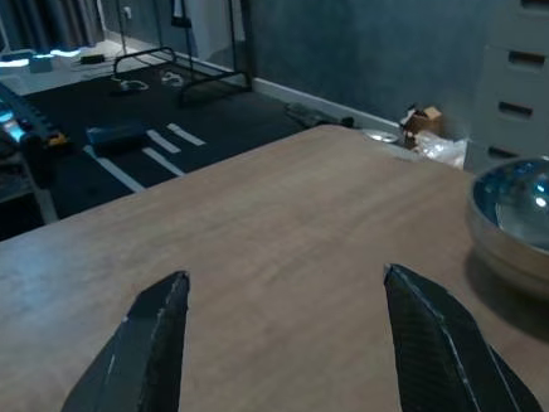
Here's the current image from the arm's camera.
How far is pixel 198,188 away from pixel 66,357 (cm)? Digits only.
27.4

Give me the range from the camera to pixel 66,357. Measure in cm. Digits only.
37.5

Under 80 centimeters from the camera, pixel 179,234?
yep

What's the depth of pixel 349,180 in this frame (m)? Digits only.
0.611

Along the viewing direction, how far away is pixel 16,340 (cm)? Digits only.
39.0

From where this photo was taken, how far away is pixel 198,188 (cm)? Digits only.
60.4

